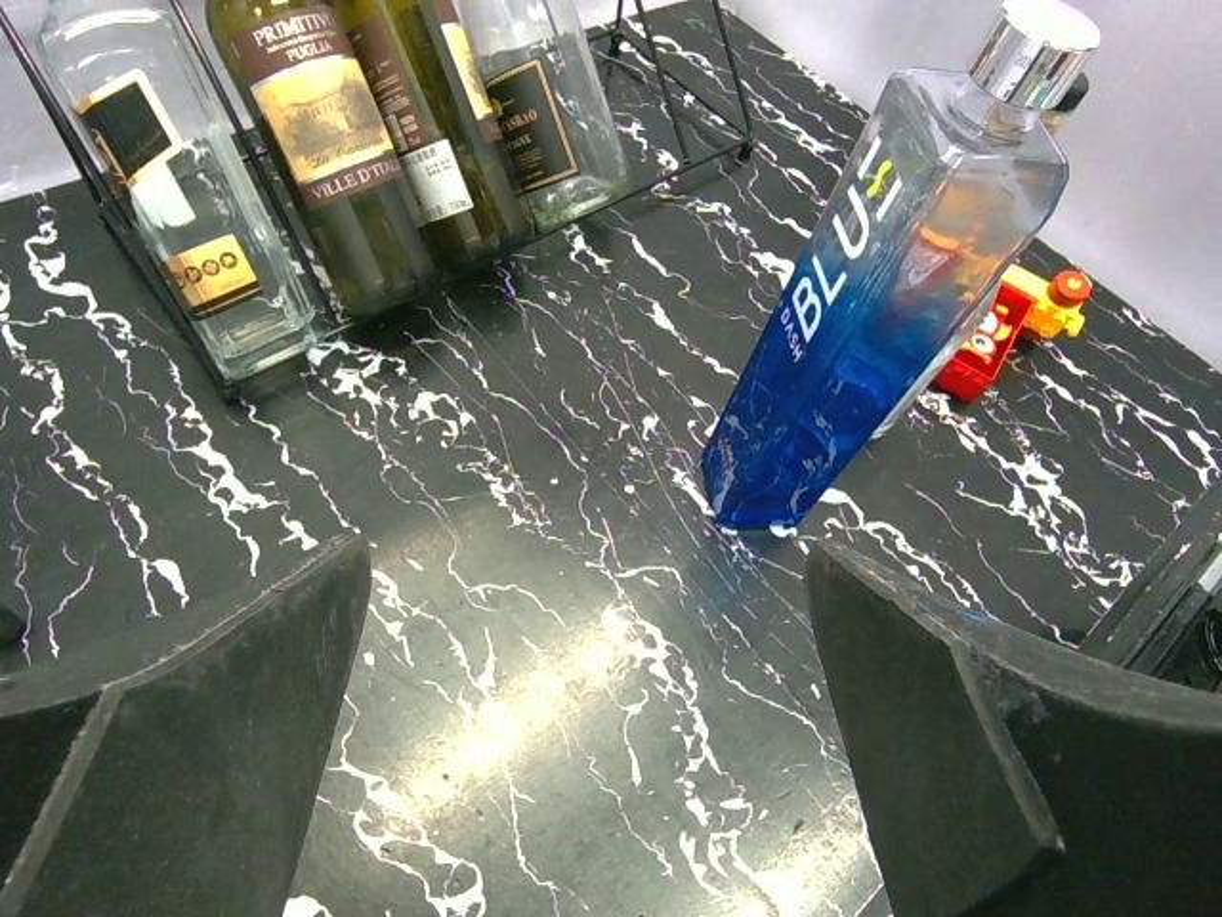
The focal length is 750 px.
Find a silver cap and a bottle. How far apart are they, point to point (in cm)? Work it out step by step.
Silver cap: pixel (1041, 42), depth: about 23.4 cm
Bottle: pixel (957, 172), depth: about 25.9 cm
Gap across the image: about 3.5 cm
Depth gap = 25.9 - 23.4 = 2.5 cm
Total distance = sqrt(gap across the image^2 + depth gap^2) = sqrt(3.5^2 + 2.5^2) = 4.3 cm
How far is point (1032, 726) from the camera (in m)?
0.084
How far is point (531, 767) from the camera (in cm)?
39.0
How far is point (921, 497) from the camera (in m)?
0.521
